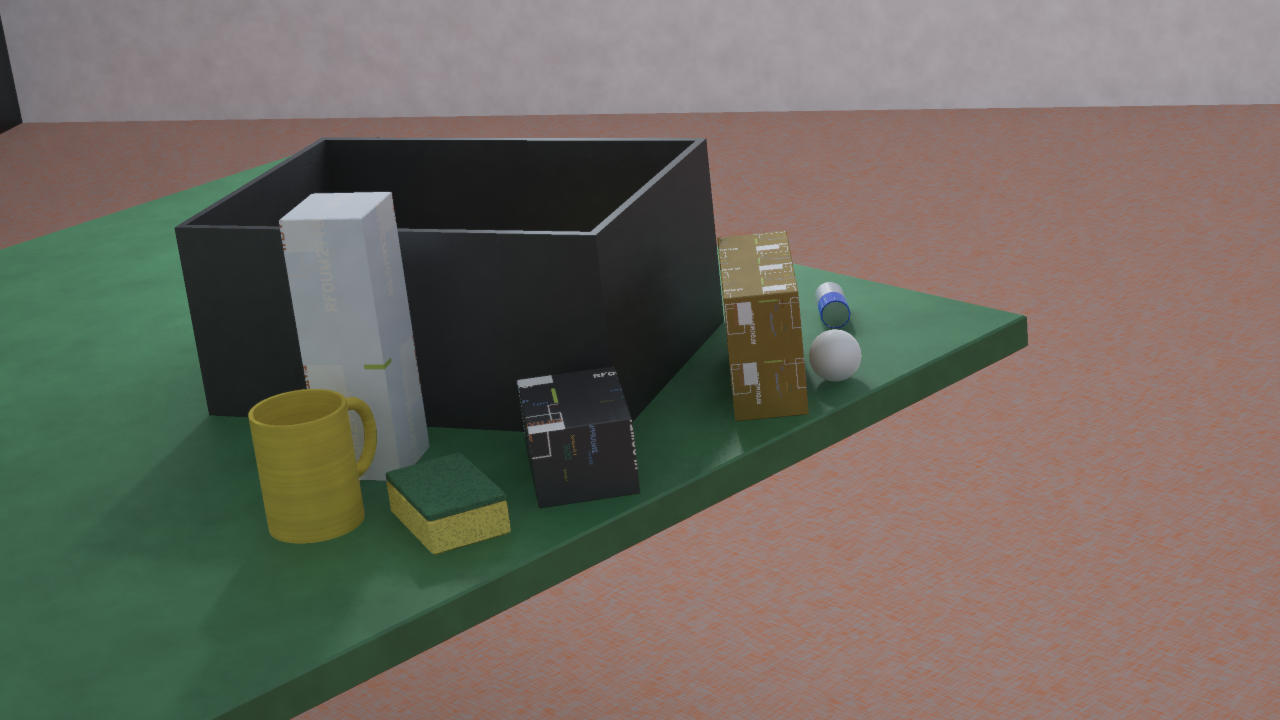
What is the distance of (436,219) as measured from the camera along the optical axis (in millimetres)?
2130

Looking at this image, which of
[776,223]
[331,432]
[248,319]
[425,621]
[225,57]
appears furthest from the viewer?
[225,57]

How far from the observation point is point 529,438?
1.714 meters

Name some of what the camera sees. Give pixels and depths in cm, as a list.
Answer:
- ball (835, 355): 188.3 cm
- battery (832, 305): 201.6 cm

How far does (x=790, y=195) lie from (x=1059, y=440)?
1418 mm

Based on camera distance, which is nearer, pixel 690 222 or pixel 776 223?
pixel 690 222

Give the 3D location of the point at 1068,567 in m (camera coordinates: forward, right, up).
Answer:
(3.113, 0.576, -0.279)

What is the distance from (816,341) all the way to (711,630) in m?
1.215

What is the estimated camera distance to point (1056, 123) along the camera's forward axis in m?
5.095

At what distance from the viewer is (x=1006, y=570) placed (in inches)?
122.98

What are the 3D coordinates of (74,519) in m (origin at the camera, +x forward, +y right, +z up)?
(1.807, -0.441, -0.125)

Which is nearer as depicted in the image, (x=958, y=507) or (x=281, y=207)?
(x=281, y=207)

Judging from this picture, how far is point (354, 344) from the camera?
1774 mm

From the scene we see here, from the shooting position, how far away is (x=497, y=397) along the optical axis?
1.875 m

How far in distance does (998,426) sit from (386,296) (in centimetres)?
195.4

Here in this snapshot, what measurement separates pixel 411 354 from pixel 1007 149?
10.816ft

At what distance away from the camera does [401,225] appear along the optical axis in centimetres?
214.6

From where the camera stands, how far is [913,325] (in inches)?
79.16
